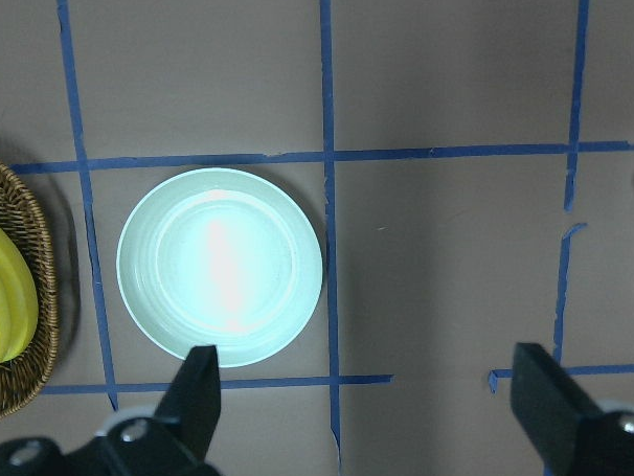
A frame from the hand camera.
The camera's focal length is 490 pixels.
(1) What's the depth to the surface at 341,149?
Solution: Maybe 47.3 cm.
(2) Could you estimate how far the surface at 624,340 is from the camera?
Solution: 51.0 cm or so.
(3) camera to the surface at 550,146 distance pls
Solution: I'd say 47.1 cm.
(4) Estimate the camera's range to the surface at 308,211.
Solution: Estimated at 48.5 cm.
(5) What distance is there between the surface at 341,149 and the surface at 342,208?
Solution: The distance is about 5.8 cm.
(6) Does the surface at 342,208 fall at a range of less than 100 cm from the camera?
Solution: yes
